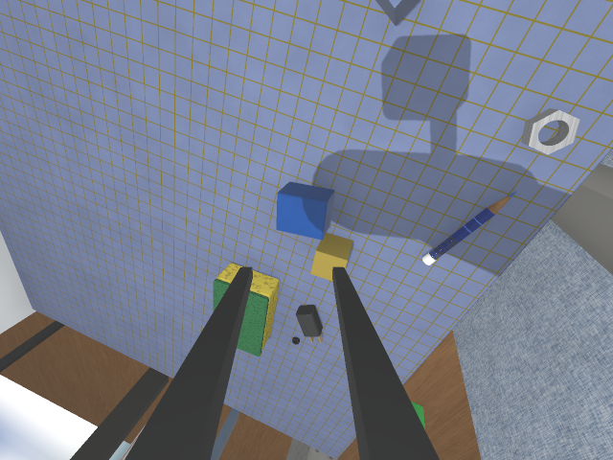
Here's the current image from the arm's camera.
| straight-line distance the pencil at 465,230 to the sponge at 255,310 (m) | 0.236 |
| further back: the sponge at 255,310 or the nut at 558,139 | sponge |
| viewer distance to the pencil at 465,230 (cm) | 23.9 |
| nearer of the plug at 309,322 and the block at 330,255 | block |
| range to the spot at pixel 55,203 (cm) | 40.0 |
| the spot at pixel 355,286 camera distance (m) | 0.313 |
